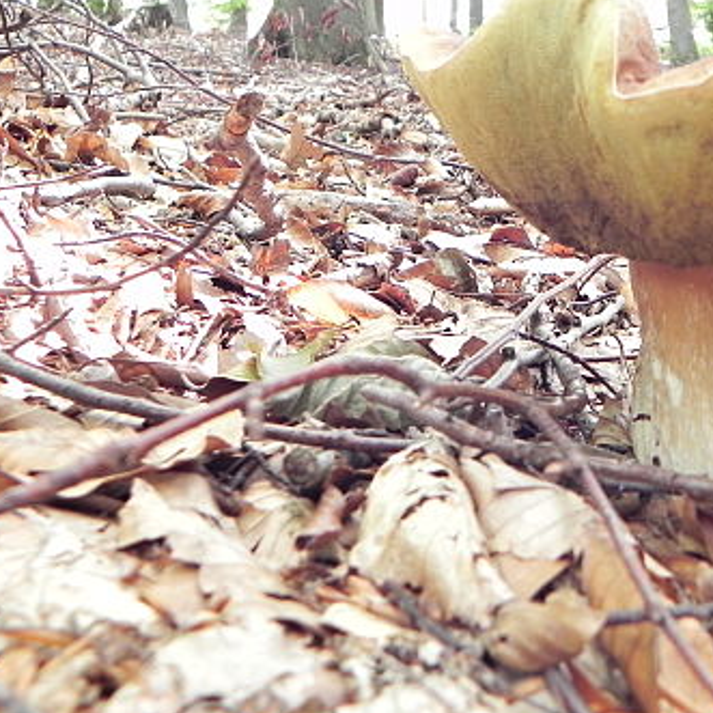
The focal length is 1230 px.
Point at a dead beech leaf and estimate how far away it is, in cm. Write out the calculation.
Pixel: (429, 535)
Edge pixels: (386, 462), (481, 625)
Apparent size = sqrt((481 - 386)^2 + (625 - 462)^2) = 189 px
Real size: about 3.6 cm
Distance from the camera = focal length * real size / apparent size = 1230 * 3.6 / 189 = 23.4 cm
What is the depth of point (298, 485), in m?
0.26
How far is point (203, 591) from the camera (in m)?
0.21
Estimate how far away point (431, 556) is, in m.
0.23
